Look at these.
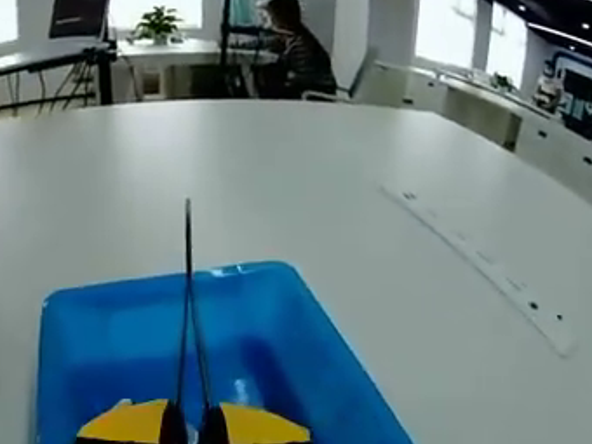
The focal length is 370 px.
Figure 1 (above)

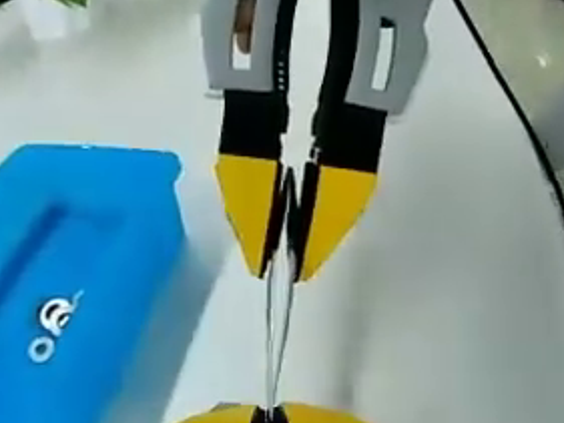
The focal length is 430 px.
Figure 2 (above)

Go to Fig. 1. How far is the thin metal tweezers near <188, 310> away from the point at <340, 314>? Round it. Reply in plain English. Estimated: 0.1 m.
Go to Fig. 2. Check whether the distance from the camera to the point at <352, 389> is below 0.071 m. No
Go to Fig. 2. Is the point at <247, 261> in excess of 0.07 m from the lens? Yes
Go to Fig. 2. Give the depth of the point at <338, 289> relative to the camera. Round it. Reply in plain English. 0.2 m from the camera.
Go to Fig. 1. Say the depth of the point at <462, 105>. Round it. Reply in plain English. Around 2.8 m.
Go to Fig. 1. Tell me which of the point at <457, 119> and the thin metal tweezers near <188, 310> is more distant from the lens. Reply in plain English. The more distant is the point at <457, 119>.
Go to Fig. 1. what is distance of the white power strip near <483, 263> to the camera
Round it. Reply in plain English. About 0.3 m from the camera.
